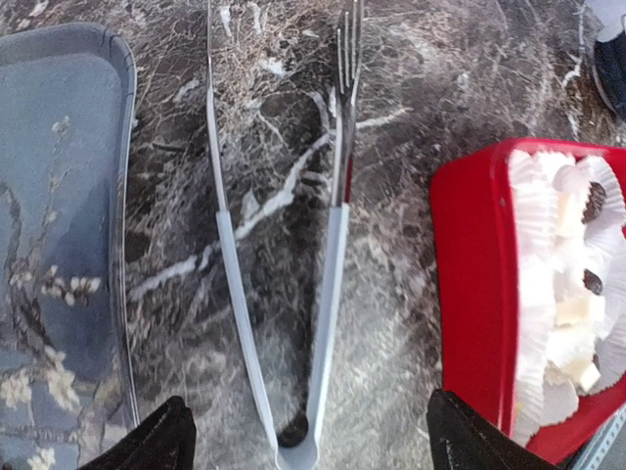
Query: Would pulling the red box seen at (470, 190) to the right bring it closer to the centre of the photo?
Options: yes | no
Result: no
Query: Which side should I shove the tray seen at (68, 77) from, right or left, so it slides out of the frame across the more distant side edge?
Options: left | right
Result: left
